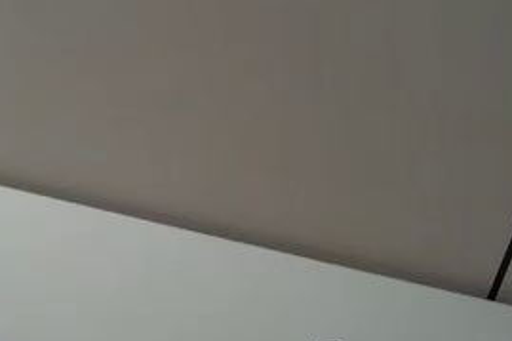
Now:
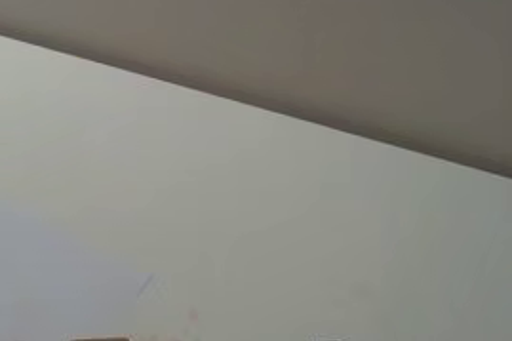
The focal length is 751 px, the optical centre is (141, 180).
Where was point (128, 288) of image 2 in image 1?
out of view
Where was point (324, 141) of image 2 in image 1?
[306, 275]
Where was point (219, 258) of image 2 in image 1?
out of view
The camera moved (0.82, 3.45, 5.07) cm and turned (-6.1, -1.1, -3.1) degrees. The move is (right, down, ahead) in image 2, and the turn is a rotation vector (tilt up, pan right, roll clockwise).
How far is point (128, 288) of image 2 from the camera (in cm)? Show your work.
Same point in image 1: out of view, so can't triangulate
Depth by eye ≈ 30.2 cm
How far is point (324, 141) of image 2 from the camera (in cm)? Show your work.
Same point in image 1: (306, 275)
Lens distortion: small
With the camera's turn undone = (306, 275) rotated by (6.1, 1.1, 3.1) degrees = (317, 204)
Shift in y = 204 - 141 = 63 px
Pixels from centre = 204 - 180 = 24 px
Depth = (focal length × move down - pixels from centre × move ahead) / shift = (751 × 3.45 - 24 × 5.07) / 63 = (2590.95 - 121.68) / 63 = 2469.27 / 63 = 39.2 cm
